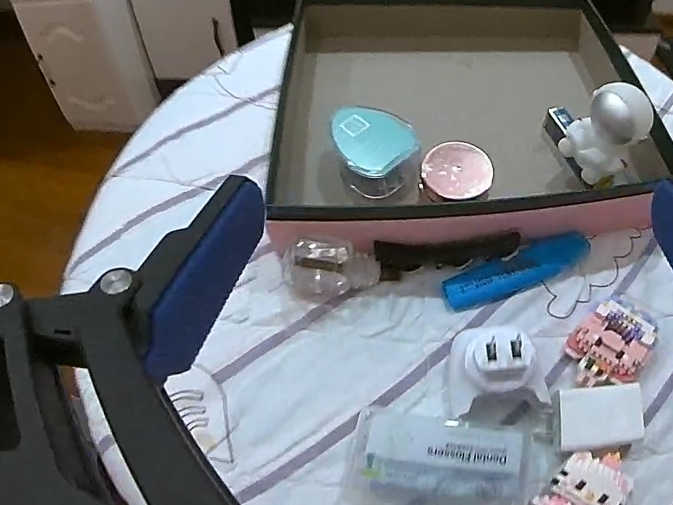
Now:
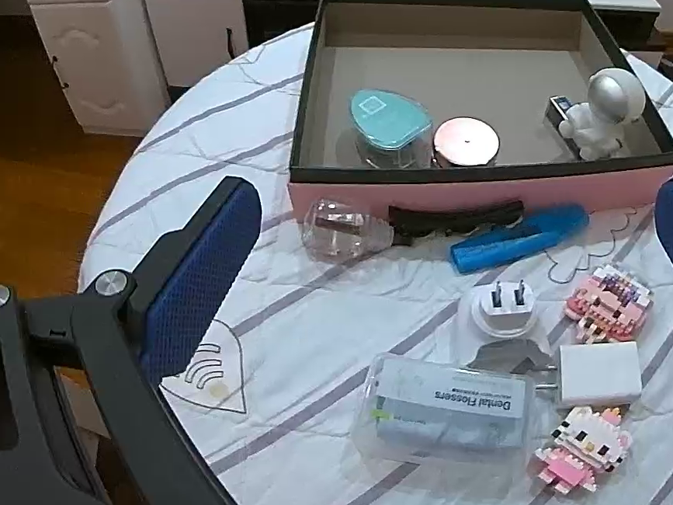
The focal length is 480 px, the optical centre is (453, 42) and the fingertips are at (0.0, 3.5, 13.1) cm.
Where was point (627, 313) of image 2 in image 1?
[631, 353]
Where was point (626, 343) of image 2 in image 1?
[628, 385]
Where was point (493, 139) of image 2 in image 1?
[486, 166]
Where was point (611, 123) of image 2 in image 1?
[616, 143]
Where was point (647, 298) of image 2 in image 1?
[652, 336]
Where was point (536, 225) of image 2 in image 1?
[534, 258]
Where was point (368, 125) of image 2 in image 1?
[350, 149]
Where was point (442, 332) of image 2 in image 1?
[434, 376]
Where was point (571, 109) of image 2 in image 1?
[572, 124]
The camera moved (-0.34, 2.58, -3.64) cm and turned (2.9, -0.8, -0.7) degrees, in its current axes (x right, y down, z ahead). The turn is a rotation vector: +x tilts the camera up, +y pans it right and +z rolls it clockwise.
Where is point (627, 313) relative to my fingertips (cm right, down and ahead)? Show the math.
Same point in image 1: (631, 353)
Lens distortion: too large to triangulate
Estimated depth: about 24.9 cm
Right of the camera: about 10.8 cm
Down from the camera: about 16.8 cm
Offset = (right, down, depth) - fingertips = (10.8, 16.8, 24.9) - (0.0, 3.5, 13.1) = (10.8, 13.3, 11.8) cm
If I closed now, would that point be between the fingertips? no
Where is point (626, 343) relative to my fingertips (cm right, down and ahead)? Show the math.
Same point in image 1: (628, 385)
Lens distortion: too large to triangulate
Estimated depth: about 23.3 cm
Right of the camera: about 10.4 cm
Down from the camera: about 18.1 cm
Offset = (right, down, depth) - fingertips = (10.4, 18.1, 23.3) - (0.0, 3.5, 13.1) = (10.4, 14.6, 10.2) cm
If I closed now, would that point be between the fingertips? no
